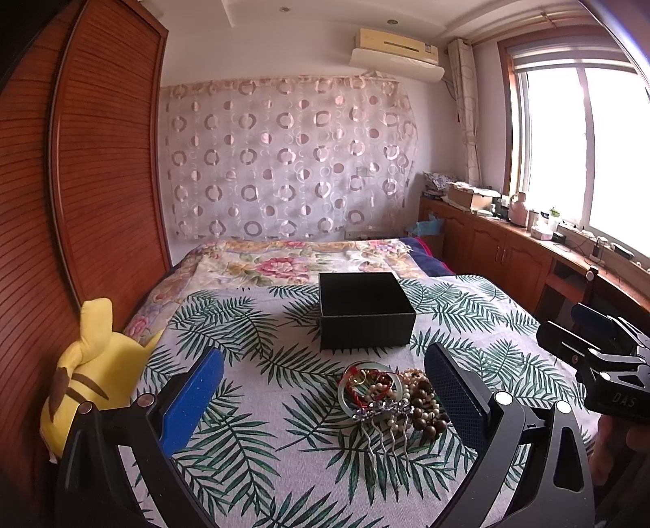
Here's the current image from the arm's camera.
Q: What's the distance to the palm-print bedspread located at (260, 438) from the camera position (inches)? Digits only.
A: 8.2
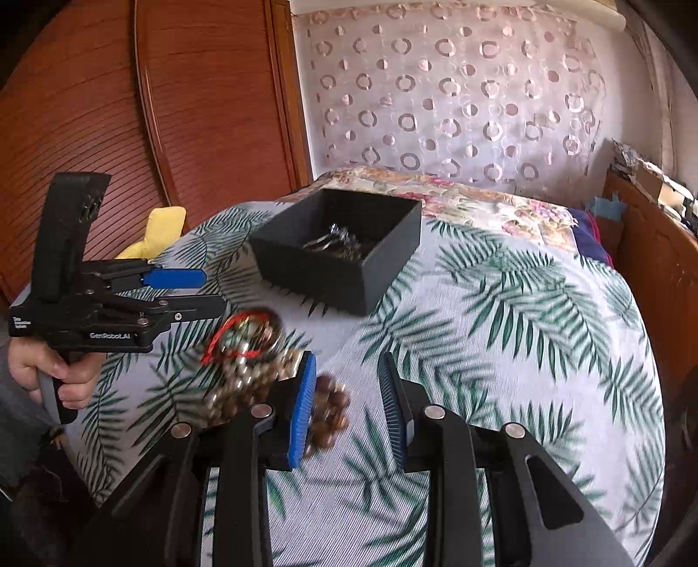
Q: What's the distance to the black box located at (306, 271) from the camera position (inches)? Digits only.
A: 8.7
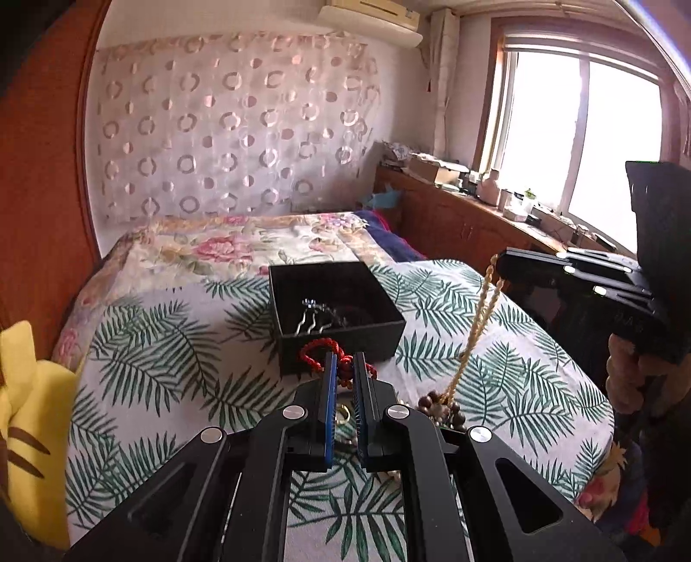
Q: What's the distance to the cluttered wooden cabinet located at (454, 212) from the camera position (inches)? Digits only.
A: 60.6
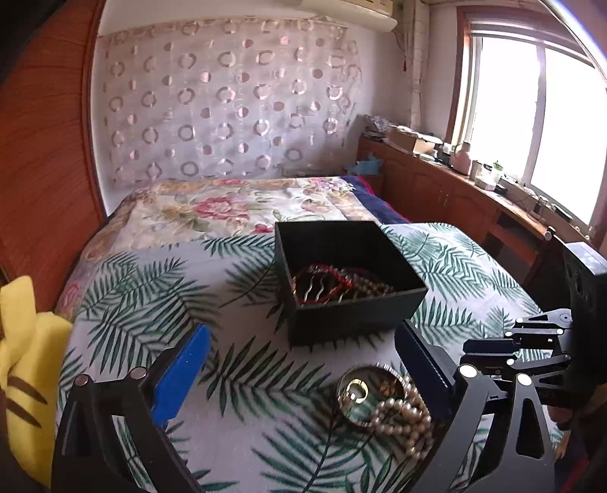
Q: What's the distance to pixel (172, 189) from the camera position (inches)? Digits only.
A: 43.5
